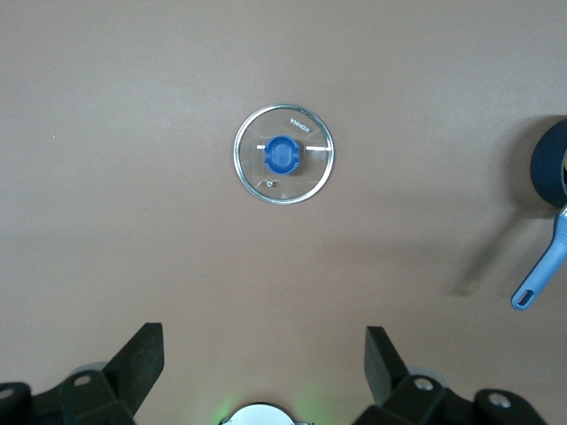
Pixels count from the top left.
For alignment with the blue knob located at [282, 150], what lateral step should the arm take?
Answer: Right 3 millimeters
Along the direction of approach, how far does the blue knob located at [282, 150] lie ahead of the tips?
Answer: 390 millimeters
